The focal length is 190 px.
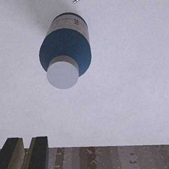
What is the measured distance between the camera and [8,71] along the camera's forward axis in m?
0.321

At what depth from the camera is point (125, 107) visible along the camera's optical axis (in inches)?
14.56

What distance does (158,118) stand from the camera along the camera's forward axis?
387mm

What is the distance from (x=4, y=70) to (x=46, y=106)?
0.340 feet

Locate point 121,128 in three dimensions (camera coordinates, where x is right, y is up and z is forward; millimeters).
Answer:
(76, -91, 400)

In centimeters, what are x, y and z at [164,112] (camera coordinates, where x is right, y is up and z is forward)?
(15.6, -5.4, 37.8)

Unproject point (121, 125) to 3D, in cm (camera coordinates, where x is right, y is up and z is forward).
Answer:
(7.6, -8.4, 39.5)

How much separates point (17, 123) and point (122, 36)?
10.52 inches

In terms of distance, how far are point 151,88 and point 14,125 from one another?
0.918 feet

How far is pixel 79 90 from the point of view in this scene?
0.346 metres

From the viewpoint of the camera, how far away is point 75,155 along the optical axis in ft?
2.304

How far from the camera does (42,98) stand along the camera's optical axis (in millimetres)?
354

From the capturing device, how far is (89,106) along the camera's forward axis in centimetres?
36.7

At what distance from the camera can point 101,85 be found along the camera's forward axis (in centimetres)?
34.1

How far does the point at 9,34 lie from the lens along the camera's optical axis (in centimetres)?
28.6
